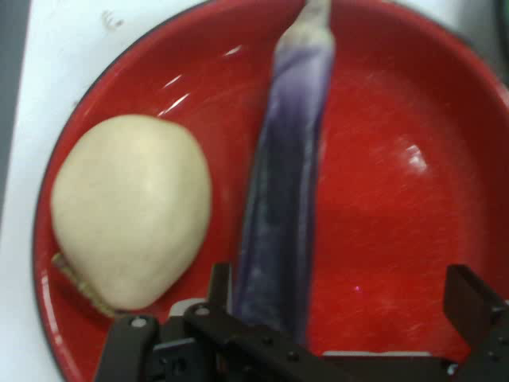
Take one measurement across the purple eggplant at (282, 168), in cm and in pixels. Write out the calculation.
True span ≈ 2.9 cm
Edges: (253, 165), (316, 172)
Span in the image = √((316 − 253)² + (172 − 165)²) = 63 px
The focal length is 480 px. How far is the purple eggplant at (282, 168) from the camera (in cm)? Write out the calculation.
Depth = focal length × true span / span in the image = 480 × 2.9 / 63 = 22.1 cm
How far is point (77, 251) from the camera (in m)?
0.211
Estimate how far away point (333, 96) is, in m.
0.258
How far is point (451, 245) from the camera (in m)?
0.238
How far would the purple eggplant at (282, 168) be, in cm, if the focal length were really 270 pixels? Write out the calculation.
Depth = focal length × true span / span in the image = 270 × 2.9 / 63 = 12.4 cm
